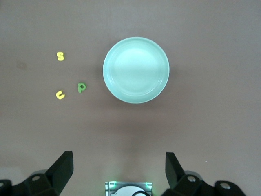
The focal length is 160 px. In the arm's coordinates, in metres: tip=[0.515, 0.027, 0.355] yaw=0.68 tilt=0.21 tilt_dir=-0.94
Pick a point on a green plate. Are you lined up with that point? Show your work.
Green plate: pixel (135, 70)
Spot straight below the gripper: (127, 81)
Error right in the image ~ 0.024 m
Error up in the image ~ 0.036 m
Image right, in the arm's axes = (cos(yaw), sin(yaw)) = (cos(0.68), sin(0.68)) = (0.778, 0.629)
Image up, in the arm's axes = (-sin(yaw), cos(yaw)) = (-0.629, 0.778)
Move = error right * image right + error up * image up = 0.024 * (0.778, 0.629) + 0.036 * (-0.629, 0.778) = (-0.004, 0.043) m
Target = tip + move = (0.515, 0.027) + (-0.004, 0.043) = (0.511, 0.070) m
Length of the move = sqrt((-0.004)**2 + 0.043**2) = 0.043 m
Lined up (within 0.02 m)? 0.043 >= 0.02, so no
